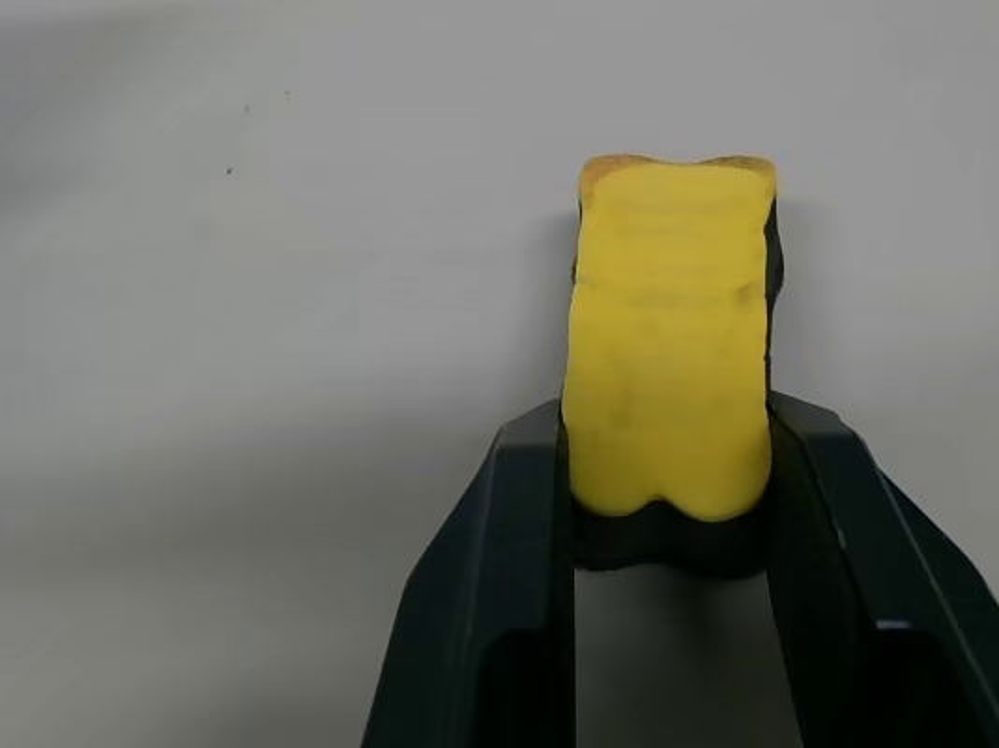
Operator: In the real world, how wide is the eraser in inches? Tell me briefly.
Robot: I'd say 1.0 inches.
Operator: From this vantage point, how far off is the eraser in inches? Tell me briefly.
Robot: Around 3.5 inches.
